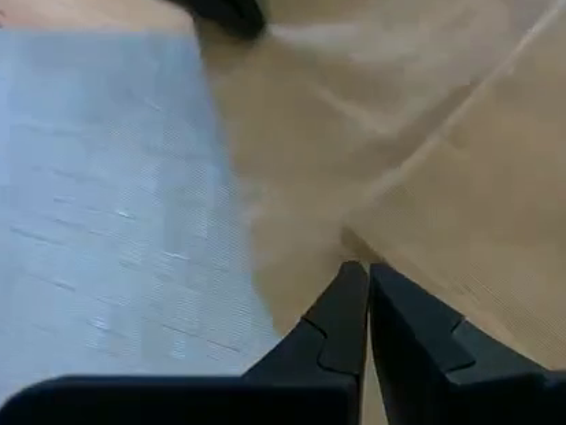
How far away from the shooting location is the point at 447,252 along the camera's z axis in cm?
15.0

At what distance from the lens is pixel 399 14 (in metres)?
0.167

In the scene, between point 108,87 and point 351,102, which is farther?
point 108,87

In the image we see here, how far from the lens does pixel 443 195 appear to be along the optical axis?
15.3 centimetres

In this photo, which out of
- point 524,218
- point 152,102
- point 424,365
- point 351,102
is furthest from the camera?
point 152,102

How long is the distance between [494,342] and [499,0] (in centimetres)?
13.7

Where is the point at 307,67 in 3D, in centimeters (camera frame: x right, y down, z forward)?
(1.0, -5.9, 18.2)

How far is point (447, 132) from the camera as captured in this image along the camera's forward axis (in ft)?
0.509

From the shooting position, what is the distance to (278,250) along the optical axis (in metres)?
0.183

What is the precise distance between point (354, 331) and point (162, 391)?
40 mm

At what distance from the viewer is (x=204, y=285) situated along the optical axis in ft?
0.655

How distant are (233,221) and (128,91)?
0.295 feet

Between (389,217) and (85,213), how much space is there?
0.512 feet

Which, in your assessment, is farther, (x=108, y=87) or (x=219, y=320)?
(x=108, y=87)

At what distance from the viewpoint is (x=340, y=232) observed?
0.171m

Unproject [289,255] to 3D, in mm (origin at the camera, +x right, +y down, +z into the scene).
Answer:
(3, 17, 181)

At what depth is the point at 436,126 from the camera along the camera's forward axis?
0.157m

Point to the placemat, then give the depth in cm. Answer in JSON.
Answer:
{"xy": [63, 240], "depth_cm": 24.2}
